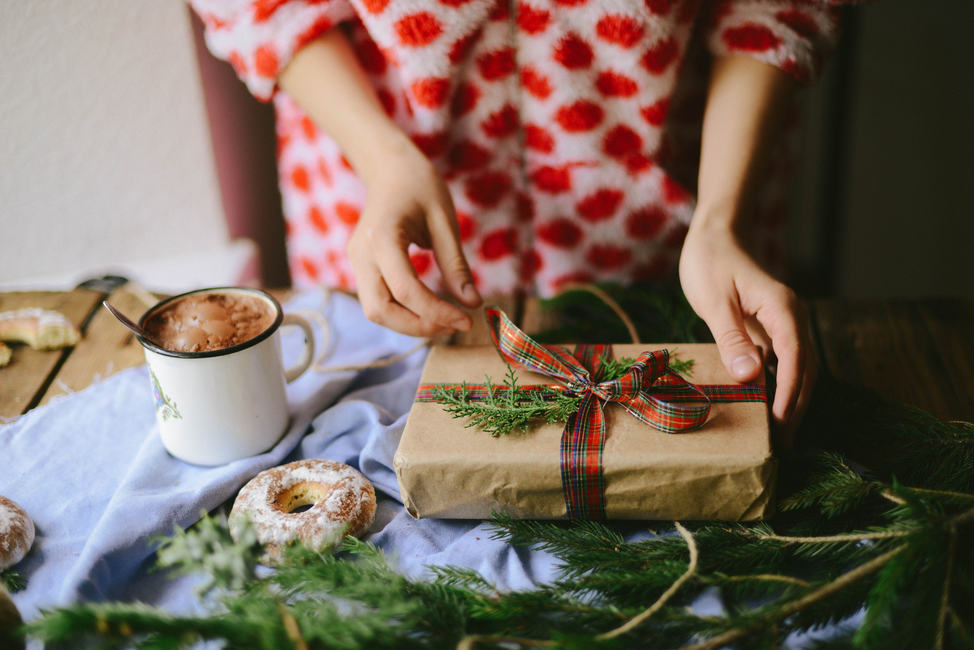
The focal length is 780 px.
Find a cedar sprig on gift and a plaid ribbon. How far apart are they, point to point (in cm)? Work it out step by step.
Cedar sprig on gift: pixel (525, 400), depth: about 46.4 cm
Plaid ribbon: pixel (588, 421), depth: about 44.3 cm
Offset across the image: about 3.6 cm
Depth offset = 46.4 - 44.3 = 2.1 cm
Total distance = sqrt(offset across the image^2 + depth offset^2) = sqrt(3.6^2 + 2.1^2) = 4.2 cm
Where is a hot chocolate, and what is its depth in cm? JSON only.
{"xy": [209, 321], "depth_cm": 48.1}
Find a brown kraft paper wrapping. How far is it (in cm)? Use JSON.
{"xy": [627, 460], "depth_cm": 41.8}
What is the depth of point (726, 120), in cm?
59.6
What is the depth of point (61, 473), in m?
0.494
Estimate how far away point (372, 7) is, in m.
0.591
